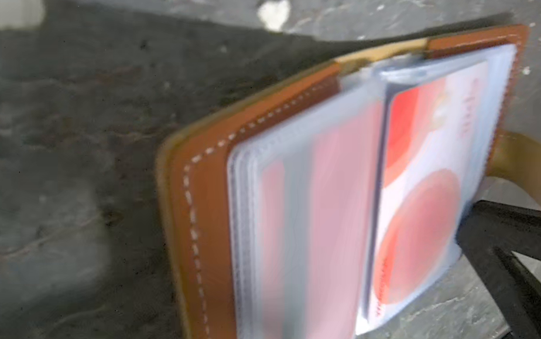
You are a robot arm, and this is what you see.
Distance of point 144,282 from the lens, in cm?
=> Around 9.4 cm.
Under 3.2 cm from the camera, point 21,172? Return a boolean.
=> False
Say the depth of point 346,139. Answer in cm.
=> Somewhere near 10.1 cm.
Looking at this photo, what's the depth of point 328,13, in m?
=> About 0.101 m.
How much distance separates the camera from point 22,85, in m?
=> Depth: 0.068 m.
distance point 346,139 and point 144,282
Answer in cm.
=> Best guess: 6.0 cm.
